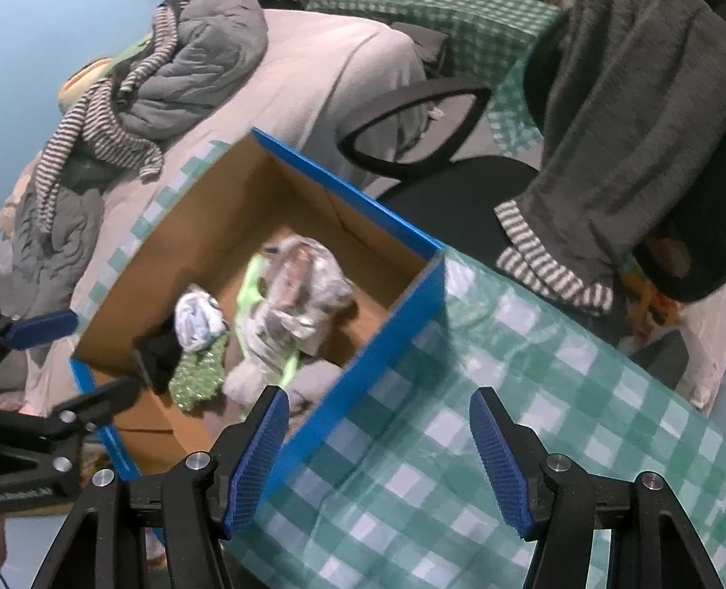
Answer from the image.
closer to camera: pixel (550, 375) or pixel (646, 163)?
Pixel (550, 375).
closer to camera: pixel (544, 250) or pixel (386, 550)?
Pixel (386, 550).
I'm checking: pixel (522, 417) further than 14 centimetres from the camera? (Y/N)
Y.
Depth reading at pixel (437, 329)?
30.4 centimetres.
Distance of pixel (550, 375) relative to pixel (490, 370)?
5.6 centimetres.
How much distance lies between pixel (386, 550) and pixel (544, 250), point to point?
48.7 centimetres.
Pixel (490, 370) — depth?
28.2 centimetres.
